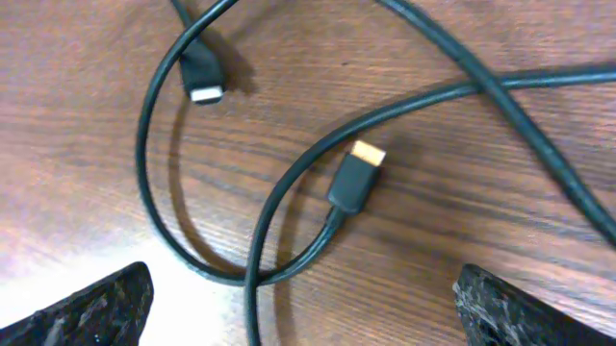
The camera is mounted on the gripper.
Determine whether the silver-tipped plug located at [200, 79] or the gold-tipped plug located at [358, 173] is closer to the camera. gold-tipped plug
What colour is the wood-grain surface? The wood-grain surface is brown.
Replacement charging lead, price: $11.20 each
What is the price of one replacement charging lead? One replacement charging lead costs $11.20.
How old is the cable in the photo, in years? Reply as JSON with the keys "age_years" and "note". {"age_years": null, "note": "The photo can't show how old the cable is."}
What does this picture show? It shows dark cables with small metal-tipped connectors lying on a wood-grain surface, with parts of a gripper at the lower corners.
